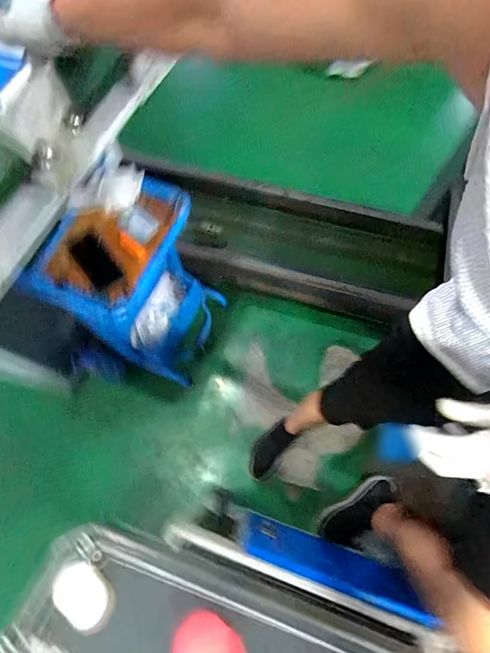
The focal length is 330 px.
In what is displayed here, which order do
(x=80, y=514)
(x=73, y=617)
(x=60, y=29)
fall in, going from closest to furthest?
(x=73, y=617)
(x=60, y=29)
(x=80, y=514)

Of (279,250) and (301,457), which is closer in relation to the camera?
(301,457)

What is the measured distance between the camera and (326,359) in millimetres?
1287

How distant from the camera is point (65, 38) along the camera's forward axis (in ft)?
1.399

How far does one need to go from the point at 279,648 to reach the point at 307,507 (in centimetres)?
89.7

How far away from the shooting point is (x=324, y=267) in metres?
1.264

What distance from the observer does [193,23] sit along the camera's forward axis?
0.348 m

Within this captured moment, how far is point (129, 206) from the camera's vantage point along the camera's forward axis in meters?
0.830

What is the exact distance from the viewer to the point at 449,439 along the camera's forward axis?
36.9cm

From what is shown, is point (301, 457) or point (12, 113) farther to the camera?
point (301, 457)

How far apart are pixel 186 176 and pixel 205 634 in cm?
144.1

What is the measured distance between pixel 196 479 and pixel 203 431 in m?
0.164

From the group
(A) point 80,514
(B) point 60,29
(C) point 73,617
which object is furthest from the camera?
(A) point 80,514

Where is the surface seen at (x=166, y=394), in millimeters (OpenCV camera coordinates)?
(-303, 260, 1253)

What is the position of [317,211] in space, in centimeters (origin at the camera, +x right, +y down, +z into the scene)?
(29.8, -47.4, 134.4)

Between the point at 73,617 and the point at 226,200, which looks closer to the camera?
the point at 73,617

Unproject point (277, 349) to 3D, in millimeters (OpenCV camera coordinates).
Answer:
(129, 94, 1315)

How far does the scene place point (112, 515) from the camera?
108.6 centimetres

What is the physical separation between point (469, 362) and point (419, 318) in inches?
4.13

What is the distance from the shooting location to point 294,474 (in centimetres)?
114.3

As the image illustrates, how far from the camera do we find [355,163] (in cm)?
138.0

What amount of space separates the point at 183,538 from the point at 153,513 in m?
0.614

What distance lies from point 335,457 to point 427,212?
3.136ft
